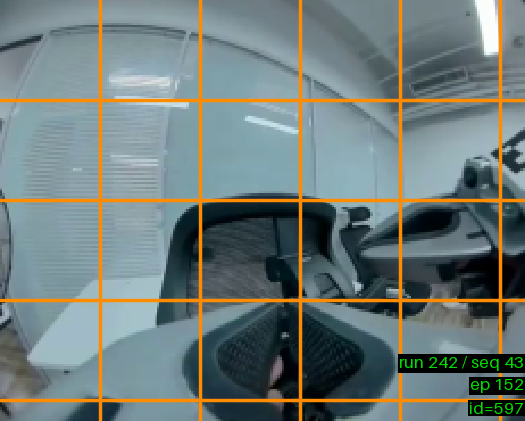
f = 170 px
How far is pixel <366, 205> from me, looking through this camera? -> About 1.62 m
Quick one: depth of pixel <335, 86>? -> About 1.38 m
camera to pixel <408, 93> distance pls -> About 1.69 m
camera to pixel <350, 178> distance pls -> About 1.50 m
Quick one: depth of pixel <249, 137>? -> About 1.06 m
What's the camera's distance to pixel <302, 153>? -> About 1.24 m
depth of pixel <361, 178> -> About 1.58 m
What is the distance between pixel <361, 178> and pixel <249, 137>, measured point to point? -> About 1.24 m
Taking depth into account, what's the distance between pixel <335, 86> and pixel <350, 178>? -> About 0.95 m
